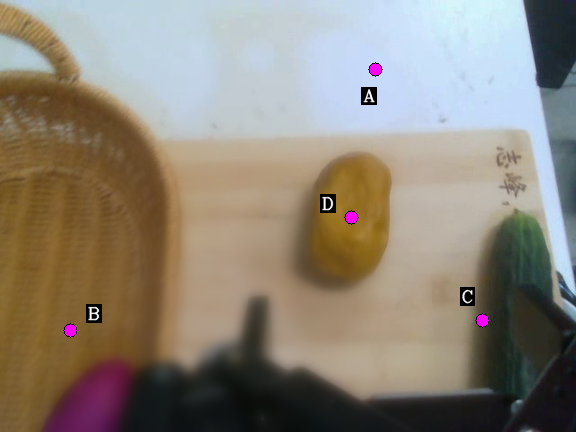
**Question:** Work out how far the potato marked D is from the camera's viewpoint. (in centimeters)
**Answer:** Looks like 38.1 cm.

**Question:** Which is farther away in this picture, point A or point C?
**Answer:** Point A is further.

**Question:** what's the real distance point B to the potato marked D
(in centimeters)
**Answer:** It's about 22.4 cm.

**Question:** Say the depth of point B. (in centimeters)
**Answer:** The depth is 40.7 cm.

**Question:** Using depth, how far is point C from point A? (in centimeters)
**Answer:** That's roughly 23.3 cm.

